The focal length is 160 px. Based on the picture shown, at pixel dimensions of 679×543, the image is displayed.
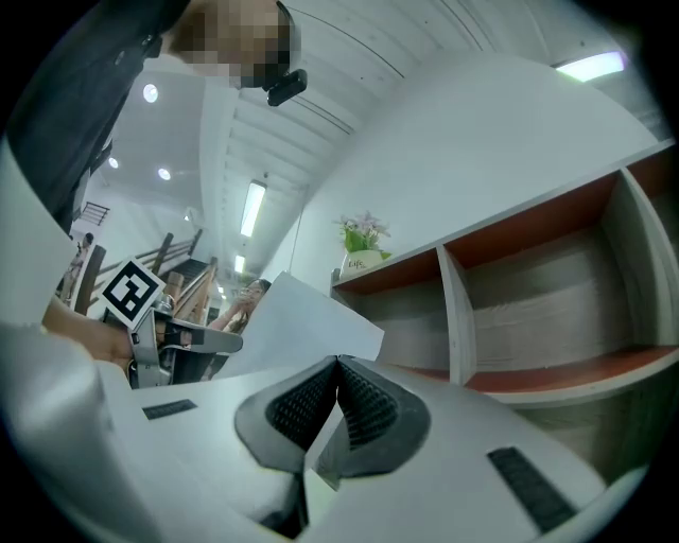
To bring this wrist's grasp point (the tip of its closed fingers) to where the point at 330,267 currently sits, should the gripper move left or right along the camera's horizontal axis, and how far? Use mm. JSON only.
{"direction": "left", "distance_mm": 42}

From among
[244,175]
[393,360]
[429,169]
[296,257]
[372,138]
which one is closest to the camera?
[393,360]

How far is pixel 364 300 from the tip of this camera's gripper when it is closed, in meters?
0.417

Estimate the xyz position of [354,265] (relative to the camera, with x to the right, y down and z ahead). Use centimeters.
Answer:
(3.9, -2.4, 41.1)

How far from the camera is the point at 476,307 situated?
0.827 ft

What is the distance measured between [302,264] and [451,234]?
1084 millimetres

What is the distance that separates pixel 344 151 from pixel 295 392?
1.666 meters

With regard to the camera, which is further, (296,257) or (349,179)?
(296,257)

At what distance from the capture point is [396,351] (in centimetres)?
37.3

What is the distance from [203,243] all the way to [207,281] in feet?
3.268

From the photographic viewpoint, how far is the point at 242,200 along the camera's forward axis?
215.9 cm

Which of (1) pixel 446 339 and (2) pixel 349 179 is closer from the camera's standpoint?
(1) pixel 446 339

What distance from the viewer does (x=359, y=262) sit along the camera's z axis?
0.409 meters

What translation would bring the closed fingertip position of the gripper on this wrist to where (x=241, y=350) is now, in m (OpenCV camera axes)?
(-0.137, 0.057, 0.093)

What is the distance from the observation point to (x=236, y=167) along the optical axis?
1.627 m

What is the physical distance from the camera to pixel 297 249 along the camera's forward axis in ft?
4.733

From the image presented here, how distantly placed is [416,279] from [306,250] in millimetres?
995

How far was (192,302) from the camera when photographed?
98.68 inches

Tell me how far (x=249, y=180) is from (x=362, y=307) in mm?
2331

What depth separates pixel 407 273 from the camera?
0.327 meters

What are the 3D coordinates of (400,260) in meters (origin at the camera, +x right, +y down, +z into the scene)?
(0.111, -0.027, 0.283)

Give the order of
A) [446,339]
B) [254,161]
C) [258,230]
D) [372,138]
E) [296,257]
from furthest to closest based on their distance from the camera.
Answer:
[258,230], [254,161], [296,257], [372,138], [446,339]

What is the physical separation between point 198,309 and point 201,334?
3973 millimetres

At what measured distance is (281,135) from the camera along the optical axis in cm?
133.7

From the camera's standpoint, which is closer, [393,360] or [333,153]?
[393,360]

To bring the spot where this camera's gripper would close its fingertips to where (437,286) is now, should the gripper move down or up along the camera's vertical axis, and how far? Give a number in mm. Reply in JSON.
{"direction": "up", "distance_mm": 26}

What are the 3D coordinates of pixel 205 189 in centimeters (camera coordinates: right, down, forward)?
(-189.0, -120.6, 169.5)
